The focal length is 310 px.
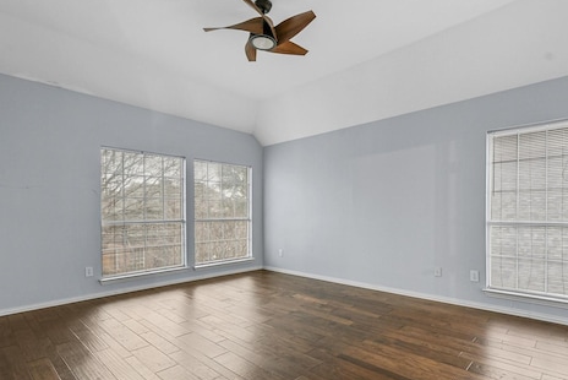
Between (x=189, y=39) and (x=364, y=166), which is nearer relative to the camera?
(x=189, y=39)

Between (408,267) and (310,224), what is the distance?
6.33 feet

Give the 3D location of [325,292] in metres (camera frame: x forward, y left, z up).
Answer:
(4.45, -0.61, -1.52)

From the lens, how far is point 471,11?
10.1ft

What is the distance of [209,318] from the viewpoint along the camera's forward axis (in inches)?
134

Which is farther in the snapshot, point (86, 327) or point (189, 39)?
point (189, 39)

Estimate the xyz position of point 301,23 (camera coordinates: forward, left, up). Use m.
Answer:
(2.81, -0.16, 1.42)

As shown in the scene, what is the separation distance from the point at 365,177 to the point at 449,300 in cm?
209

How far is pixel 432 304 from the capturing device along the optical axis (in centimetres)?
376

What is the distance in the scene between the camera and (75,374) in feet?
7.25

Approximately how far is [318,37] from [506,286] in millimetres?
3559

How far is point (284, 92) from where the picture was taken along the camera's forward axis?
17.4ft

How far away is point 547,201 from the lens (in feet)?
10.8

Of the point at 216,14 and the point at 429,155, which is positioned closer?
the point at 216,14

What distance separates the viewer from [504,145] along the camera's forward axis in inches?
143

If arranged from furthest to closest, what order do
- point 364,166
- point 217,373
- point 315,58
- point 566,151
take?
point 364,166
point 315,58
point 566,151
point 217,373

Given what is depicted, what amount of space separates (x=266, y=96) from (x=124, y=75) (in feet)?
7.13

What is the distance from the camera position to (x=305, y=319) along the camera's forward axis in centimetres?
331

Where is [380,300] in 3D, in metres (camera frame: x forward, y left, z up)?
(3.97, -1.28, -1.48)

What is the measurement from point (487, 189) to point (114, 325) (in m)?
4.46

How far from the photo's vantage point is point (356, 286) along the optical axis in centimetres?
477

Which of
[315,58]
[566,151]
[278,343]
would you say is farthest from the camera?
[315,58]

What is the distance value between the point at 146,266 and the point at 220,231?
146 centimetres
